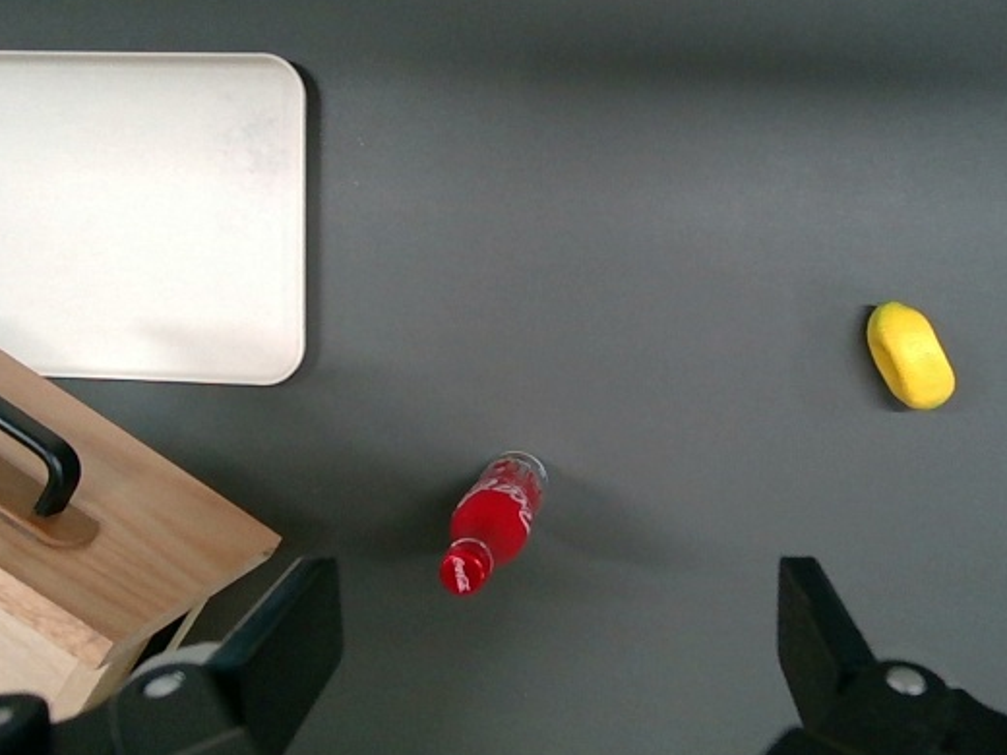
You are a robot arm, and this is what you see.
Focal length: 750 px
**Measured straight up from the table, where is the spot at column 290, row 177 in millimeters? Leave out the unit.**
0

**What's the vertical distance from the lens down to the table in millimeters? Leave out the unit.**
603

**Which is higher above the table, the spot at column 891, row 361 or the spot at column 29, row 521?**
spot at column 29, row 521

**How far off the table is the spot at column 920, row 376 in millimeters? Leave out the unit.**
54

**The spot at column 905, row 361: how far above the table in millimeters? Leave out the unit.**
53

